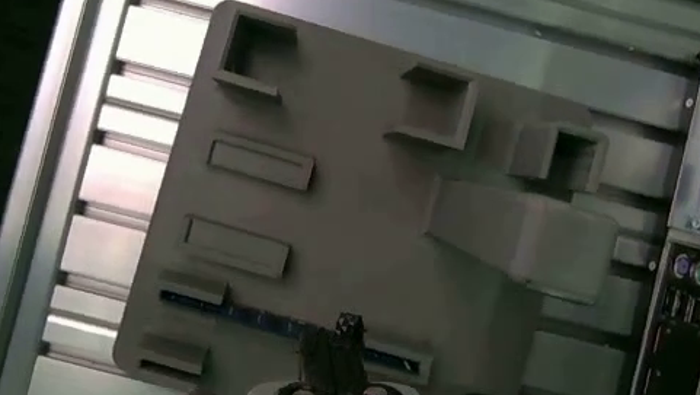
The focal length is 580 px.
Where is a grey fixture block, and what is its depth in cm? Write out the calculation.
Location: (553, 247)
Opposite edges: (506, 274), (530, 195)
Size in the image = sqrt((530 - 506)**2 + (274 - 195)**2) = 83 px
Physical size ~ 2.6 cm
Depth = focal length * physical size / size in the image = 580 * 2.6 / 83 = 18.2 cm
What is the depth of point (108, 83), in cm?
31.9
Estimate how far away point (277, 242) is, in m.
0.301
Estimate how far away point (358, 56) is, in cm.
31.4
